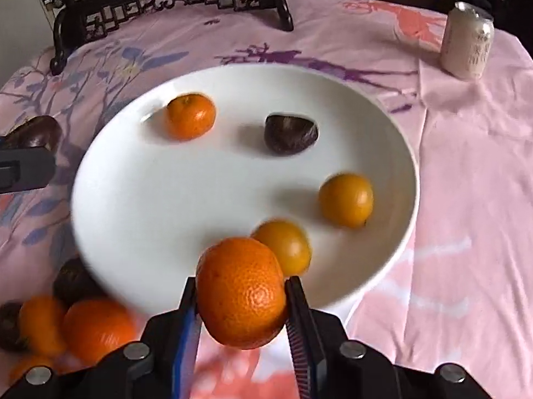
Would you mind estimating how wide the small orange at <190, 115> is in m? Return JSON.
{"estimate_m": 0.044}

Guess how far the tangerine at <41, 314> is from the lens. Answer in m. Return JSON.
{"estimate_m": 0.171}

Estimate the distance that separates the orange fruit at <239, 278> and the tangerine at <41, 314>. Answer in m. Return JSON.
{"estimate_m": 0.149}

